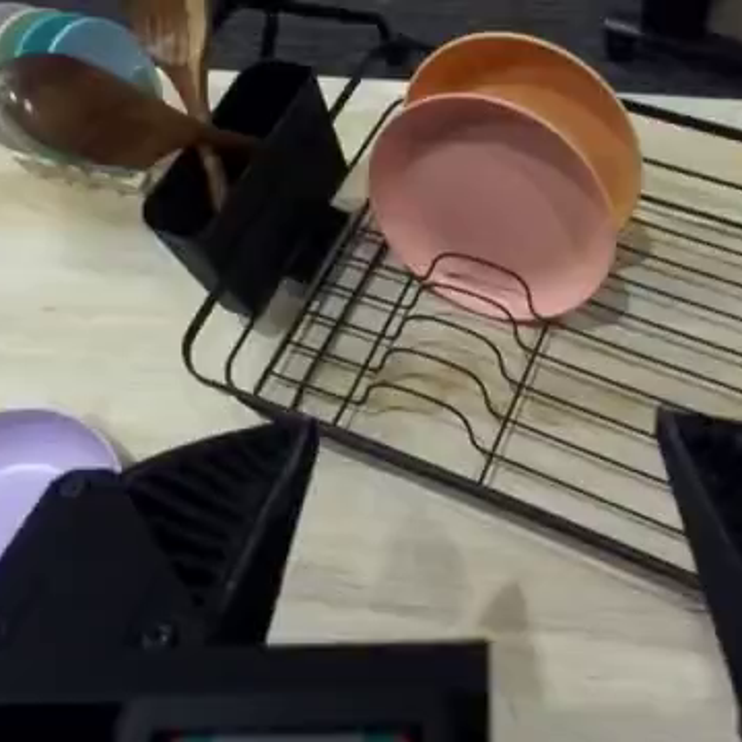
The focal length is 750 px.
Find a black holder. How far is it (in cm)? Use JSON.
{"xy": [254, 244], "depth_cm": 50.0}
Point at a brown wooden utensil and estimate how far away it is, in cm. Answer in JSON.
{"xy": [71, 104], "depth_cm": 38.3}
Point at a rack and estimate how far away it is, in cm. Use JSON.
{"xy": [740, 326], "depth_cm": 55.3}
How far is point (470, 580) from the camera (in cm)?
48.2
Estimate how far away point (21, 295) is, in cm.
59.8
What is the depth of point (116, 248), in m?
0.614
